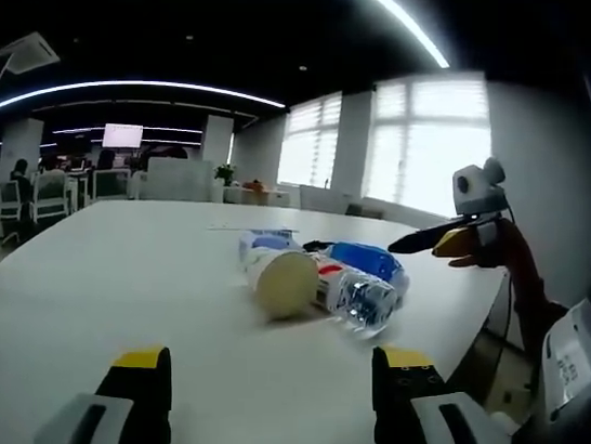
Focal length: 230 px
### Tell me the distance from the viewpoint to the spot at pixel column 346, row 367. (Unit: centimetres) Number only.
17.1

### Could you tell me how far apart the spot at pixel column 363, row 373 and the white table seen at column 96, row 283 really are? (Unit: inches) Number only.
13.0

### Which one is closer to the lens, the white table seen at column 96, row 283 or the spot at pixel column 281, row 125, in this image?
white table seen at column 96, row 283

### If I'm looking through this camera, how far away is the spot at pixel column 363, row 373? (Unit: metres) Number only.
0.164

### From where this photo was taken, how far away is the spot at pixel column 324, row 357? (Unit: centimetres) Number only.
18.2

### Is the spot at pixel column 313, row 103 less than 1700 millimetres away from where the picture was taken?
No

